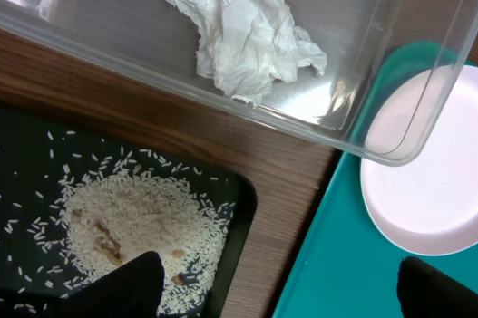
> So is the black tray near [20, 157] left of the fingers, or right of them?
Left.
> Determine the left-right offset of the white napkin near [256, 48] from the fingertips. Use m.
Left 0.018 m.
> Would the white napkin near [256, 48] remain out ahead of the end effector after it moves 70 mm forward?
Yep.
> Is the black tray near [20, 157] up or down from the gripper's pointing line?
Down.
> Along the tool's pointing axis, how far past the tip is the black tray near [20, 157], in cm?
13.4 cm.
